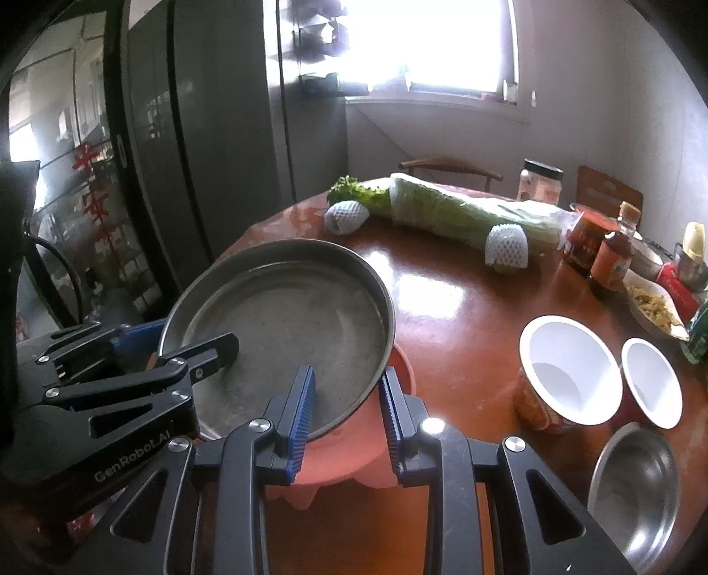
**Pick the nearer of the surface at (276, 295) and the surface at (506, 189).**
The surface at (276, 295)

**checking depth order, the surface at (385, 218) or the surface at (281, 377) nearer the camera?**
The surface at (281, 377)

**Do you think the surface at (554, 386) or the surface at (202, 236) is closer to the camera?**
The surface at (554, 386)

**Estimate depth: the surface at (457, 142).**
108.4 cm

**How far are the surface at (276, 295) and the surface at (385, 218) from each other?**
32.0 cm

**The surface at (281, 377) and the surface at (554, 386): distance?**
23.6 cm

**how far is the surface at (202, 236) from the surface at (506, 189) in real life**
150.0 cm

